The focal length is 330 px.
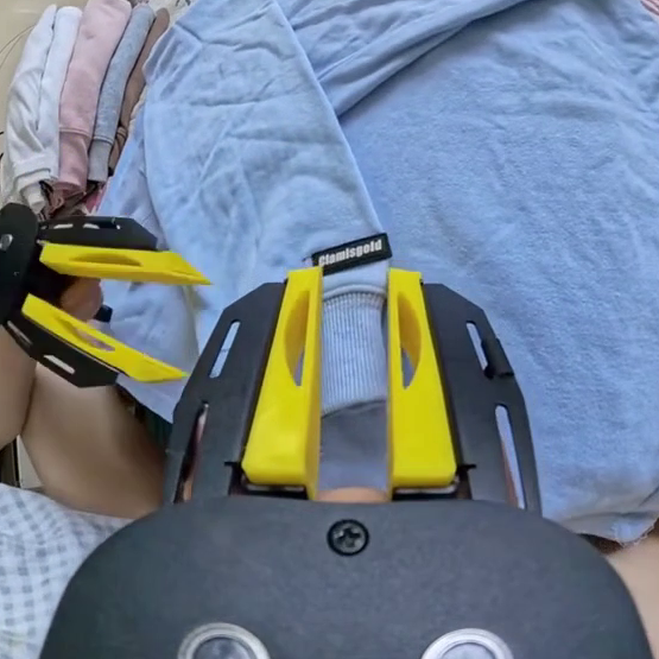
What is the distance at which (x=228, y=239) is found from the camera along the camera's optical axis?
0.936ft

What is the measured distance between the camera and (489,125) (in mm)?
186

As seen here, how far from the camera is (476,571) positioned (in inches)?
1.68

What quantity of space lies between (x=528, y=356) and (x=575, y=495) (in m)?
0.097

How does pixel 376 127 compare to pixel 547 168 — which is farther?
pixel 376 127

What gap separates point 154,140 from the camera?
34.1cm

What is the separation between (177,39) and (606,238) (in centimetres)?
59.9

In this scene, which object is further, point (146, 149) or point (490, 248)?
point (146, 149)

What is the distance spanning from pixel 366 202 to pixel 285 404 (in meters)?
0.180

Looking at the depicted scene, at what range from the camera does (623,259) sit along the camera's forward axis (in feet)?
0.495

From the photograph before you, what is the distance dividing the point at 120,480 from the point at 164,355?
0.755ft

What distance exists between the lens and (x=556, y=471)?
0.550 feet

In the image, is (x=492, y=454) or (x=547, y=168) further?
(x=547, y=168)

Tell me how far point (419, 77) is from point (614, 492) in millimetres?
328

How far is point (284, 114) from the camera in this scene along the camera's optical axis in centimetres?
25.9

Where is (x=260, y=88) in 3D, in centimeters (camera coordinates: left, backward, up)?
(7.4, -27.7, 24.0)

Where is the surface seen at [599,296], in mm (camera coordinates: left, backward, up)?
(-160, -159, 15)

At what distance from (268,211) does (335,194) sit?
6.2cm

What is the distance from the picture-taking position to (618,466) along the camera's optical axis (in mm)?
149

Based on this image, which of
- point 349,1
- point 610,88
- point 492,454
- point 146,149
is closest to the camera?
point 492,454

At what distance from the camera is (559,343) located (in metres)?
0.170

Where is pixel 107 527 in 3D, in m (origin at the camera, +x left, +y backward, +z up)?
(0.282, -0.339, -0.262)

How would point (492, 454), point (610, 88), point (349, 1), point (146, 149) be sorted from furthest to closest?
point (146, 149), point (349, 1), point (610, 88), point (492, 454)
